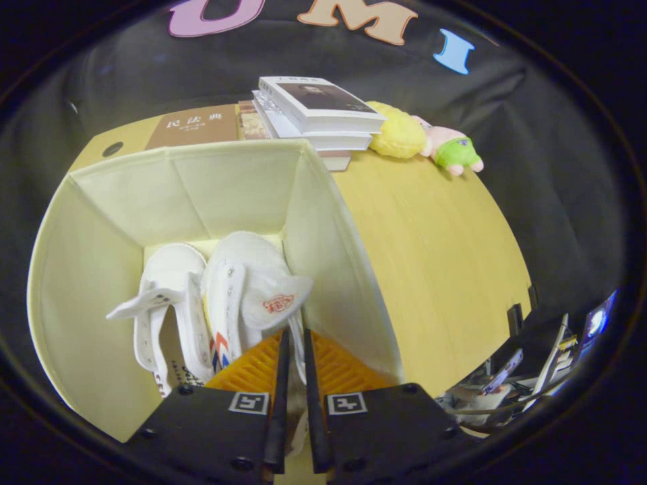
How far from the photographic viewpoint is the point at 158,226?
180 mm

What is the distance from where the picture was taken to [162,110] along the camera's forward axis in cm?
45.7

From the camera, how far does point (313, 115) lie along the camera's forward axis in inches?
10.58

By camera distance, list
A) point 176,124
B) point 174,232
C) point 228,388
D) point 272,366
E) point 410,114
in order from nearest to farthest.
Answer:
point 228,388, point 272,366, point 174,232, point 176,124, point 410,114

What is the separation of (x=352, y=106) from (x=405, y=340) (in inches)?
17.55

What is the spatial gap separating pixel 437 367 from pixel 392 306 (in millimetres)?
146

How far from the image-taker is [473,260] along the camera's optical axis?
14.84 inches

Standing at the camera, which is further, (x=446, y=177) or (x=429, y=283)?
(x=446, y=177)

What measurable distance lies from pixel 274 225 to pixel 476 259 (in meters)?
0.408

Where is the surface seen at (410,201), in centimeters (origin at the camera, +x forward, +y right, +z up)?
(40.1, 17.0, 9.1)

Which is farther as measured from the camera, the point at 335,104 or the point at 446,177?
the point at 446,177

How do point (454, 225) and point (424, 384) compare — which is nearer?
point (424, 384)

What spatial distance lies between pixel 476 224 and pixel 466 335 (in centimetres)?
30.0

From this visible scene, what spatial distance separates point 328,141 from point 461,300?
14.82 inches

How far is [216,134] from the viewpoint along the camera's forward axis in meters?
0.304

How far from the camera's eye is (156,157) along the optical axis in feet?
0.383

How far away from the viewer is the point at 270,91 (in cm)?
33.1

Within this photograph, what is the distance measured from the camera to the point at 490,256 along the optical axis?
40.4cm

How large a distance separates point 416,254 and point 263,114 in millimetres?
386

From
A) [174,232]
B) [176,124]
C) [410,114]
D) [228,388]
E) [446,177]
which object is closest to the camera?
[228,388]

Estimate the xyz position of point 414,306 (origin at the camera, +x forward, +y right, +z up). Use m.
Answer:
(0.293, 0.136, -0.105)

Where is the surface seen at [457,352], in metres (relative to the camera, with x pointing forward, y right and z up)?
(0.271, 0.227, -0.202)

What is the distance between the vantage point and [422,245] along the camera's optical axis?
0.353m
